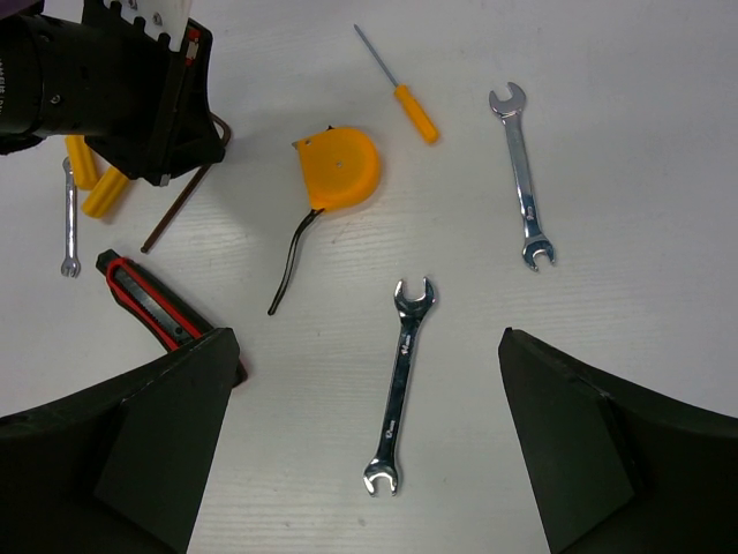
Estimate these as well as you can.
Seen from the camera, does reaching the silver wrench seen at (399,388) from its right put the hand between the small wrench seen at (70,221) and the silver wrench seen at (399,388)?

no

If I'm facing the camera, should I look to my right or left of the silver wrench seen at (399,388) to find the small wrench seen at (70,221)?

right

